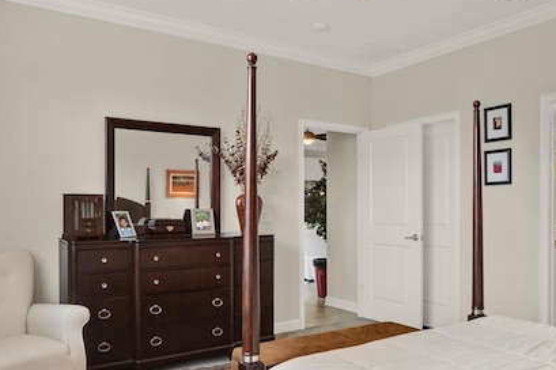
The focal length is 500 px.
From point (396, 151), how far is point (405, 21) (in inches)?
54.3

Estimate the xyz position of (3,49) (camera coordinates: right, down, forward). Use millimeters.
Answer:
(-1940, -955, 3638)

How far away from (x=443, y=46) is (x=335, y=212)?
2.38 m

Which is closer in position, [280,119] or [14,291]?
[14,291]

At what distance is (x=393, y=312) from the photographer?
198 inches

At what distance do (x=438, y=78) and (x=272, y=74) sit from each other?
1.61 m

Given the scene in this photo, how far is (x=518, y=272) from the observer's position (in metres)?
4.02

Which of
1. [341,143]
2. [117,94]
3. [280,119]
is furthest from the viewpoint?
[341,143]

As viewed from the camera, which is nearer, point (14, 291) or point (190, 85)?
point (14, 291)

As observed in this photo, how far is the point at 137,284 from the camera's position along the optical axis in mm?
3565

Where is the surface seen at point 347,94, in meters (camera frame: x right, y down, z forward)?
(0.75, -0.97, 5.32)

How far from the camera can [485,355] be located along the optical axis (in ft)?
6.04

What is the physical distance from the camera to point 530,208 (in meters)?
3.96

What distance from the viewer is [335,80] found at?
206 inches

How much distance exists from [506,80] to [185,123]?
277 centimetres

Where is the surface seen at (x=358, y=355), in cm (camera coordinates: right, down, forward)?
(31, 66, 188)

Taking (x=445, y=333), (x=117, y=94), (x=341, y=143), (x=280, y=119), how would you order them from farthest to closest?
(x=341, y=143) → (x=280, y=119) → (x=117, y=94) → (x=445, y=333)

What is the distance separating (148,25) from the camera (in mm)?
4158

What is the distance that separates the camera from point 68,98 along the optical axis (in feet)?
12.6

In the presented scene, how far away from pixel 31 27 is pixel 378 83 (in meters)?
3.37

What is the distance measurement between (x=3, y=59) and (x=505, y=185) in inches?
159

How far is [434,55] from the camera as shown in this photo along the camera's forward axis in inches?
189

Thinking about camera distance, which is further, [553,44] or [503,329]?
[553,44]
